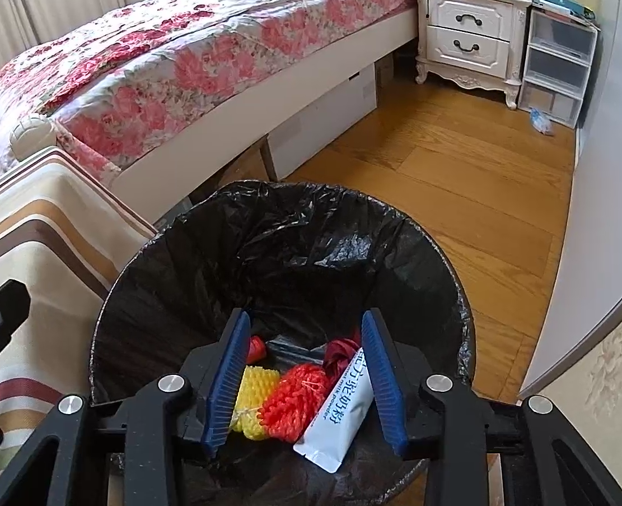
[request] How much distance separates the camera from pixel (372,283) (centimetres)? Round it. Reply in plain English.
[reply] Pixel (372,283) is at a depth of 28cm.
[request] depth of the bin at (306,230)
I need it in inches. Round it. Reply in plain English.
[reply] The bin at (306,230) is at a depth of 12in.
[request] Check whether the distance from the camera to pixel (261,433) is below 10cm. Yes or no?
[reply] No.
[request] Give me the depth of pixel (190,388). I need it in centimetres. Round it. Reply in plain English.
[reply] In this image, the depth of pixel (190,388) is roughly 7cm.
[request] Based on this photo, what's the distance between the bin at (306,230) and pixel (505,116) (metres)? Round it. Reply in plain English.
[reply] The bin at (306,230) and pixel (505,116) are 1.49m apart.
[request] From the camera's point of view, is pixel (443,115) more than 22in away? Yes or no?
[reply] Yes.
